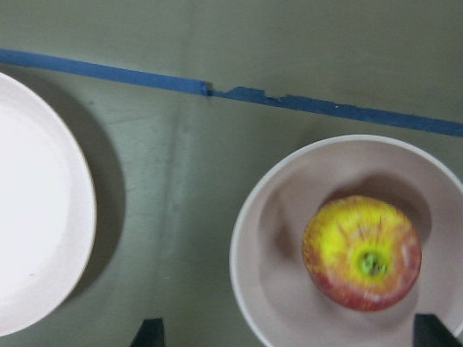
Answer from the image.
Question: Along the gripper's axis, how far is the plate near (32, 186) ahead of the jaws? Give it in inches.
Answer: Around 5.8 inches to go.

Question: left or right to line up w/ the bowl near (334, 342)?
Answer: Going by the photo, right.

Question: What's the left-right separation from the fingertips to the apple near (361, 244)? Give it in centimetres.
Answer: 5.2 centimetres right, roughly.

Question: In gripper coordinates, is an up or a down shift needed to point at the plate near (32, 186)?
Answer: It's up.

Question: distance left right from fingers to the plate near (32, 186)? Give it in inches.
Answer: 7.0 inches left, roughly.

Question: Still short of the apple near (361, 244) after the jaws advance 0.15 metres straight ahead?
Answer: No.

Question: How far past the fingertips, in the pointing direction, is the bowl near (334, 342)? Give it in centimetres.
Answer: Around 11.0 centimetres forward.

